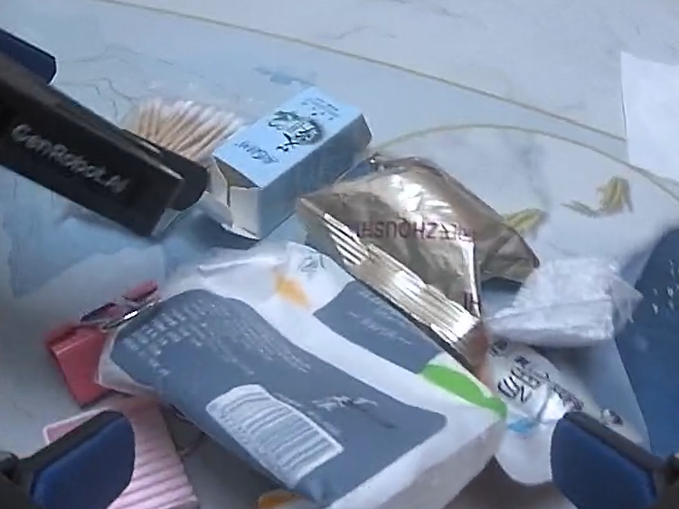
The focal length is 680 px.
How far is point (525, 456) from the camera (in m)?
0.206
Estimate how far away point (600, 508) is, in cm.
10.7
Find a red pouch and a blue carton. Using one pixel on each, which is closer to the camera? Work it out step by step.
Red pouch: pixel (81, 359), depth: about 22.1 cm
Blue carton: pixel (294, 155), depth: about 28.2 cm
Depths: 22.1 < 28.2
Closer: red pouch
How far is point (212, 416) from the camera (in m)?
0.167
